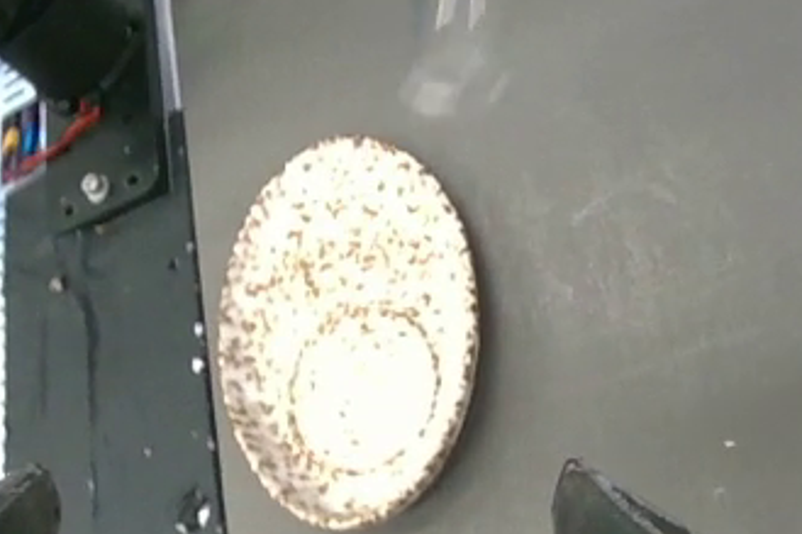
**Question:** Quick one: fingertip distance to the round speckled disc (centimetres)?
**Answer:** around 25cm

